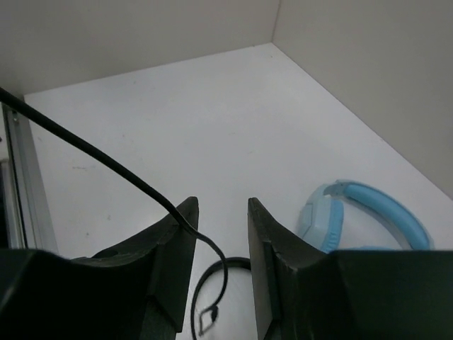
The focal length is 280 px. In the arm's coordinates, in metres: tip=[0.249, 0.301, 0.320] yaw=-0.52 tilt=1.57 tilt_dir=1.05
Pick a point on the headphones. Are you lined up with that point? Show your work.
Headphones: pixel (320, 226)
Where the gripper would land if lowered straight down: (209, 323)
Offset right in the image: about 0.145 m
Offset up in the image: about 0.106 m
Image right, in the arm's axes = (cos(yaw), sin(yaw)) = (cos(-0.52), sin(-0.52)) = (0.868, -0.497)
Image up, in the arm's axes = (-sin(yaw), cos(yaw)) = (0.497, 0.868)
Move = offset right * image right + offset up * image up = 0.145 * (0.868, -0.497) + 0.106 * (0.497, 0.868) = (0.179, 0.020) m
New position = tip + move = (0.249, 0.301) + (0.179, 0.020) = (0.428, 0.321) m
Distance to move = sqrt(0.179^2 + 0.020^2) = 0.180 m
Lined up (within 0.02 m)? 0.180 >= 0.02, so no
